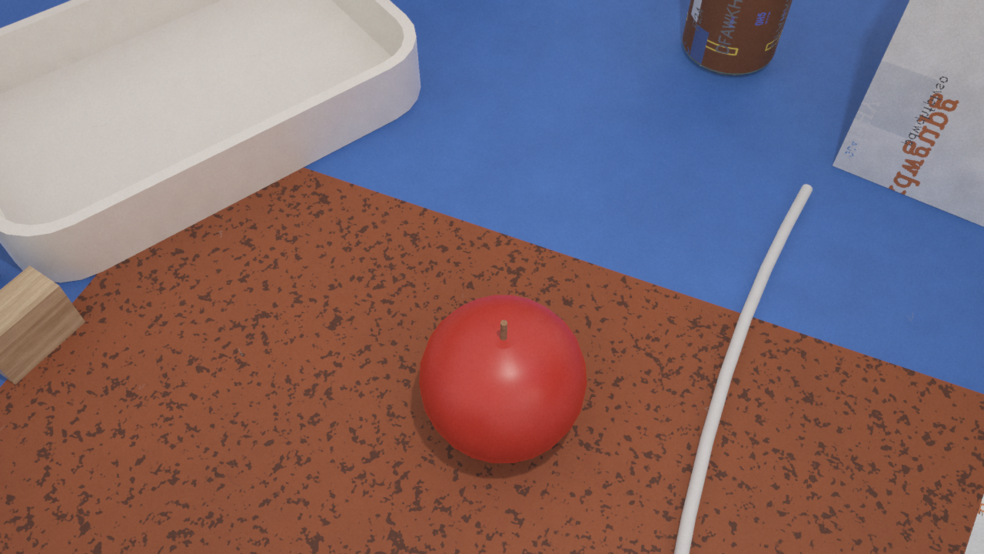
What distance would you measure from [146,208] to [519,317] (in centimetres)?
19.3

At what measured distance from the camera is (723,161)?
0.449 meters

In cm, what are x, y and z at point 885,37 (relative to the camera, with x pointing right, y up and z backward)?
(23.3, 14.2, -50.7)

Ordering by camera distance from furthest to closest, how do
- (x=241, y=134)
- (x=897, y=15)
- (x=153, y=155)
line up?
1. (x=897, y=15)
2. (x=153, y=155)
3. (x=241, y=134)

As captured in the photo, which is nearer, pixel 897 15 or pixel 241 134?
pixel 241 134

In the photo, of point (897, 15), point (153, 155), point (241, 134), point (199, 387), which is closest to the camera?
point (199, 387)

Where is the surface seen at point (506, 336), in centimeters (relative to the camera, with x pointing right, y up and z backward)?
(0.5, -2.2, -31.2)

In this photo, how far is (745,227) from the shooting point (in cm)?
42.3

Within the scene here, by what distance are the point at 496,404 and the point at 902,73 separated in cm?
24.4

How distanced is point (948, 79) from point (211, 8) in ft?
1.320

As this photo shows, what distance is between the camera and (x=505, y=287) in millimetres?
401

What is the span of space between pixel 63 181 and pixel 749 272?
34.5 cm

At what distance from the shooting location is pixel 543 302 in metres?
0.396

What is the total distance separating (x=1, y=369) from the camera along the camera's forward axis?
0.361 m

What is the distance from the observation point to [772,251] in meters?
0.406

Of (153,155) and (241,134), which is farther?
(153,155)

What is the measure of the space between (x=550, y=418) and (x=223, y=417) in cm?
14.4

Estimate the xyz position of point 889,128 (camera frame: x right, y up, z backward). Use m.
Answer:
(0.191, 0.071, -0.412)

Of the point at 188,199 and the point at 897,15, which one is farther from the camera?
the point at 897,15

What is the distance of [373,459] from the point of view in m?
0.351

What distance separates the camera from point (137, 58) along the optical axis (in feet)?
1.609

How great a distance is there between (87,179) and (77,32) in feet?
0.326

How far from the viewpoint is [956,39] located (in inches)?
14.32
